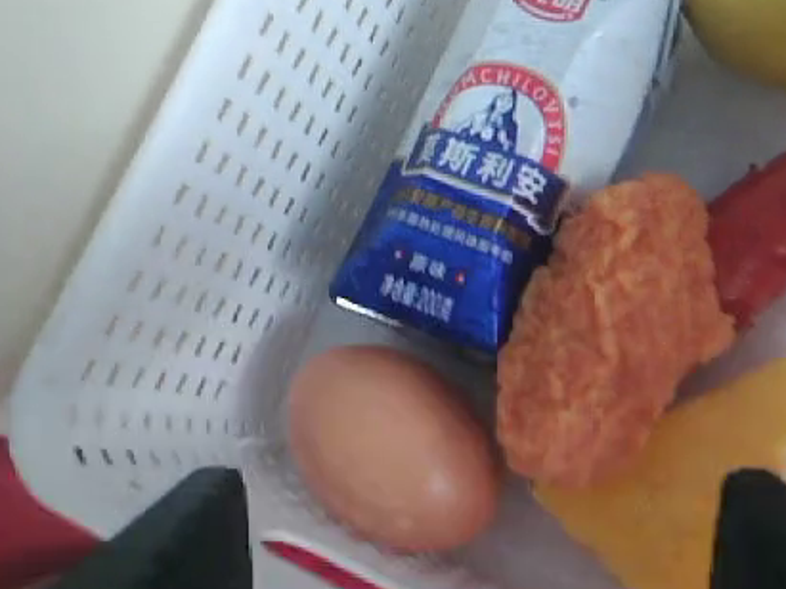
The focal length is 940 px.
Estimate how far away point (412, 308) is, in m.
0.20
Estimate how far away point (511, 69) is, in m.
0.21
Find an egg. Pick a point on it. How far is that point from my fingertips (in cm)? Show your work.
Where the fingertips would meet: at (489, 538), depth ≈ 12.0 cm
Egg: at (394, 454), depth ≈ 20.9 cm
Forward = object depth − fingertip depth = 20.9 − 12.0 = 8.9 cm
Right of the fingertips ≈ -2.0 cm
Down from the fingertips ≈ 0.6 cm
Straight-line distance = √(forward² + right² + down²) = √(8.9² + (-2.0)² + 0.6²) = 9.1 cm
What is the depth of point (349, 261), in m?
0.21
